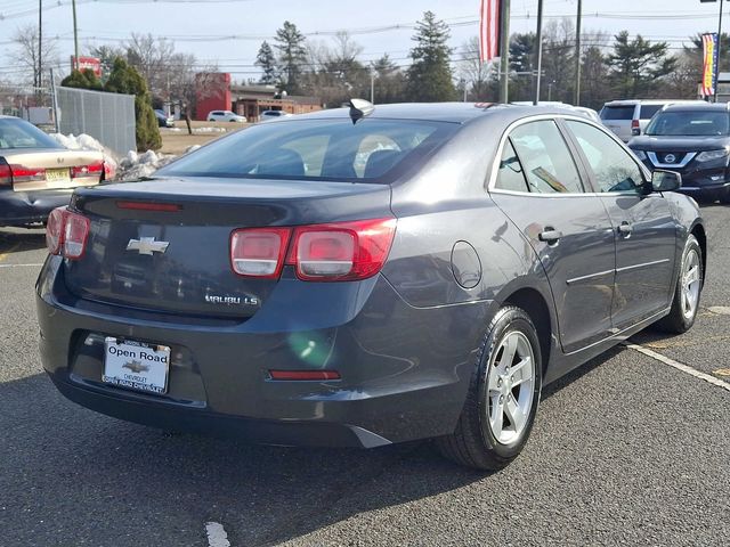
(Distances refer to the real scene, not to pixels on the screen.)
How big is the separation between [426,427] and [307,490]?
585 mm

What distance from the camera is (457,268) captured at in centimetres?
313

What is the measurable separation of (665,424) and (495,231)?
57.9 inches

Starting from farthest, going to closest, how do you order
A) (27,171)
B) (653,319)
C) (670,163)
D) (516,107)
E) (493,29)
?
(493,29), (670,163), (27,171), (653,319), (516,107)

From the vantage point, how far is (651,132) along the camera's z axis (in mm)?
15164

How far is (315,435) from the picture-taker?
9.66 feet

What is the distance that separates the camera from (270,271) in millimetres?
2863

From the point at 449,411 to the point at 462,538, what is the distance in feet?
1.56

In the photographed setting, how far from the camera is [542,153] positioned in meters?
4.07

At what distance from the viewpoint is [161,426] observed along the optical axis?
3.14 meters

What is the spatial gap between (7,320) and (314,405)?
13.3ft

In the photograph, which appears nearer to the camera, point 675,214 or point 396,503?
point 396,503

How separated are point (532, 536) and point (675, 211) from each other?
2953mm

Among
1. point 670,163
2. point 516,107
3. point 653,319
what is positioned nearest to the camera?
point 516,107

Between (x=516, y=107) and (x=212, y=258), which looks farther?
(x=516, y=107)

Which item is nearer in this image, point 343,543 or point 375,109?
point 343,543

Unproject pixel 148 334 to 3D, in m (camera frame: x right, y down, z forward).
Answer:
(-0.79, 0.22, 3.00)

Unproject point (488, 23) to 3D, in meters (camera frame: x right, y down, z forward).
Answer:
(2.53, -5.12, 16.75)

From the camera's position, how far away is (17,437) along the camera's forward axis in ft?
12.7

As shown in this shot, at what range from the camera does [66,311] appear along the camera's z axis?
3.25 m

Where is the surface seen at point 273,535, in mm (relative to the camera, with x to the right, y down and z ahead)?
(-332, 945, 2955)

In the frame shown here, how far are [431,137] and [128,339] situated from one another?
1.55 m

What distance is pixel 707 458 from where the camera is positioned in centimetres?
362
